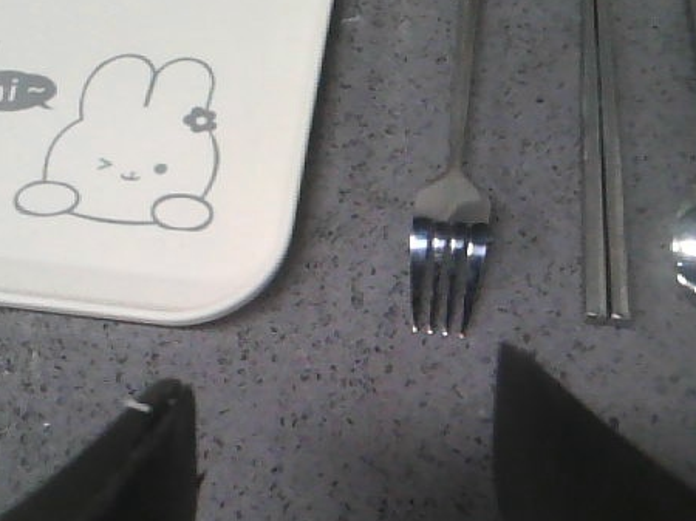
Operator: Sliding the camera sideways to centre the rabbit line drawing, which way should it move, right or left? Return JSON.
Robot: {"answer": "left"}
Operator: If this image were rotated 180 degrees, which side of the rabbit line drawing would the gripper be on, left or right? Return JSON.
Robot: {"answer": "left"}
